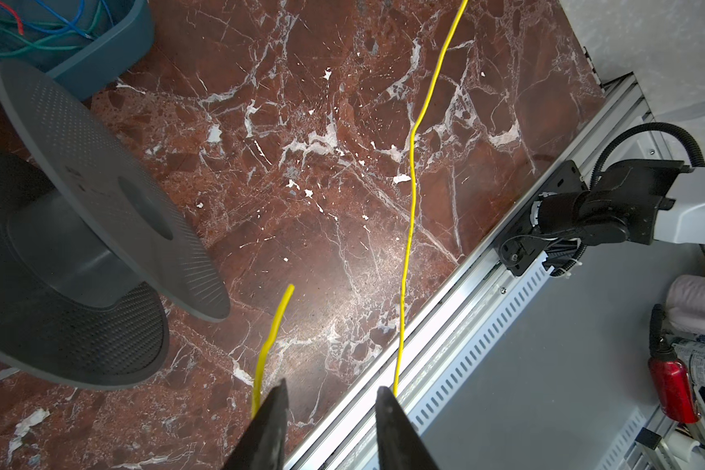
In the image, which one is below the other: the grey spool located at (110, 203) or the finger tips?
In the image, the finger tips are below the grey spool located at (110, 203).
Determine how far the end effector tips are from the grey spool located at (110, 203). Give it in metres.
Around 0.149 metres to the grey spool located at (110, 203).
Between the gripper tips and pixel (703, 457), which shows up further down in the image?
Pixel (703, 457) is further down in the image.
